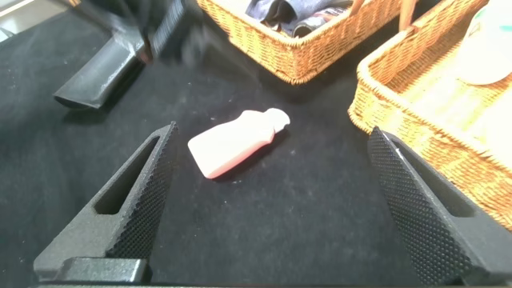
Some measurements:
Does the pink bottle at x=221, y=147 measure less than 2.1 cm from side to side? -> No.
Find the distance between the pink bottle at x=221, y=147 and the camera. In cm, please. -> 28
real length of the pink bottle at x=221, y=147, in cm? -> 12
